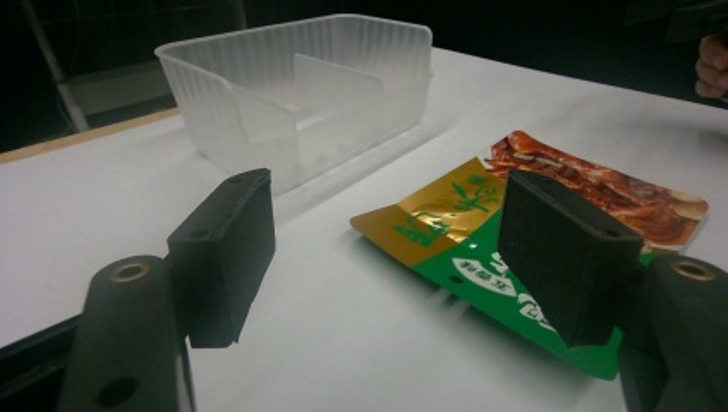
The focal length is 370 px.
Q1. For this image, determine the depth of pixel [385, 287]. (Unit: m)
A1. 0.223m

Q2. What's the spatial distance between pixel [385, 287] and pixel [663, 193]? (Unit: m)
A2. 0.246m

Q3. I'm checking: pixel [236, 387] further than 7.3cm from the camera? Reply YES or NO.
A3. YES

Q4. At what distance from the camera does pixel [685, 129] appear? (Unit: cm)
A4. 41.1cm

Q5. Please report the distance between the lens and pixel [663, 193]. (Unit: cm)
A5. 29.6cm

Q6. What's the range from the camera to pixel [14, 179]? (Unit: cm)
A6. 31.0cm

